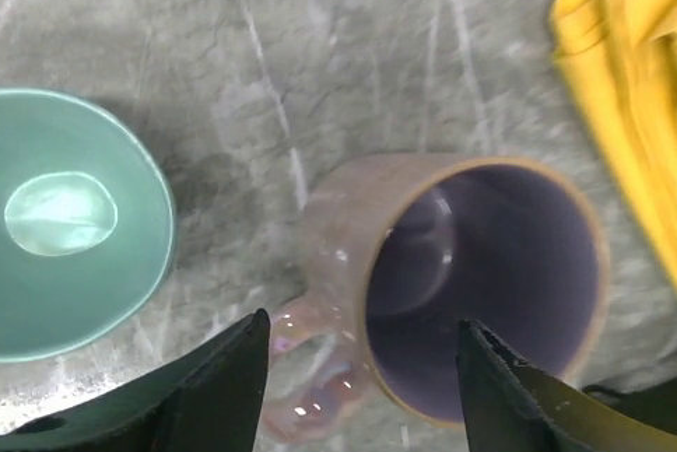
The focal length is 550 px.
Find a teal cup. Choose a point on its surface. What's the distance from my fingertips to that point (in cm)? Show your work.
Where the fingertips would meet: pixel (362, 328), depth ≈ 14.9 cm
Teal cup: pixel (44, 226), depth ≈ 22.4 cm
Forward = object depth - fingertip depth = 22.4 - 14.9 = 7.5 cm
Right of the fingertips ≈ -13.4 cm
Down from the fingertips ≈ -3.3 cm
Total distance = √(forward² + right² + down²) = √(7.5² + (-13.4)² + (-3.3)²) = 15.7 cm
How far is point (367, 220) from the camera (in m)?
0.167
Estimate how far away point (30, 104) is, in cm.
17.0
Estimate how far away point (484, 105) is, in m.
0.279
